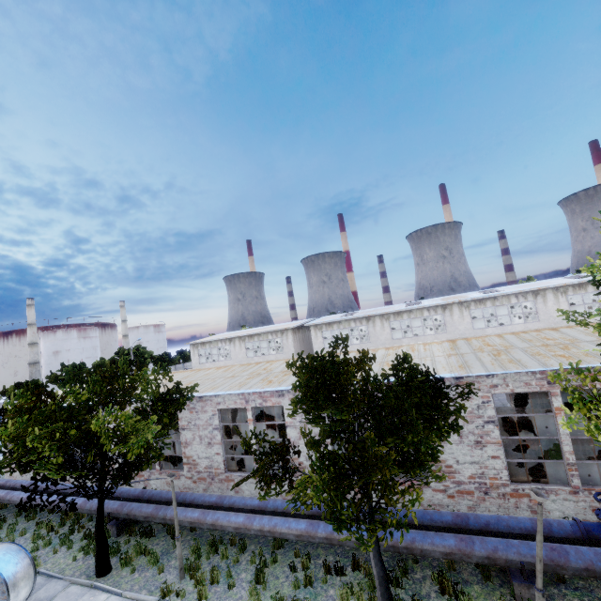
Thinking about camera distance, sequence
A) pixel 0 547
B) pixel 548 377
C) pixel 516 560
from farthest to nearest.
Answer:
1. pixel 0 547
2. pixel 516 560
3. pixel 548 377

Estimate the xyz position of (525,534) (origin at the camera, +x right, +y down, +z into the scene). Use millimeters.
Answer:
(6216, 6475, 8305)

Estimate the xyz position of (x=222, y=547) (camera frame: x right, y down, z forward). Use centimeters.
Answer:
(-293, 921, 1123)

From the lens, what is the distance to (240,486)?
14.4 m

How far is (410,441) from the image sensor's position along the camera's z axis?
6.66 metres

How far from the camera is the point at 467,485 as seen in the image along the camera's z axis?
10891 millimetres

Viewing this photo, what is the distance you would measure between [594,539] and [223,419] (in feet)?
76.9

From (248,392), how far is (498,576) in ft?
34.1

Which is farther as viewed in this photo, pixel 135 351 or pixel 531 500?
pixel 135 351

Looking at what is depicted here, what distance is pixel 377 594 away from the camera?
7.39m

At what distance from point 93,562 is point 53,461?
5.25 meters

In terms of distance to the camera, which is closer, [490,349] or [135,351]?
[490,349]

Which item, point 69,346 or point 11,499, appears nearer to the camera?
point 11,499

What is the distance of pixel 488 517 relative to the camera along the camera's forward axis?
882 centimetres

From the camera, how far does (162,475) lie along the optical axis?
16250 millimetres

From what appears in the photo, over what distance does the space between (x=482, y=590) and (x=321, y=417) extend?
6.40 metres

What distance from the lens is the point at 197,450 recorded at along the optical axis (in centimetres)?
1545

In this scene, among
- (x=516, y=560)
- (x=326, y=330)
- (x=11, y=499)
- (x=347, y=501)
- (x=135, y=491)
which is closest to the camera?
(x=347, y=501)

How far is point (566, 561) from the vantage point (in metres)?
7.18

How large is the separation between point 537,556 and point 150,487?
17412 mm

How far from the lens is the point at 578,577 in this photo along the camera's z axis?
7.93m

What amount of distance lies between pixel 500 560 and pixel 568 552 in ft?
5.07

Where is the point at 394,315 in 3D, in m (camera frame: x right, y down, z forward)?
(10.47, 1.72, 33.34)
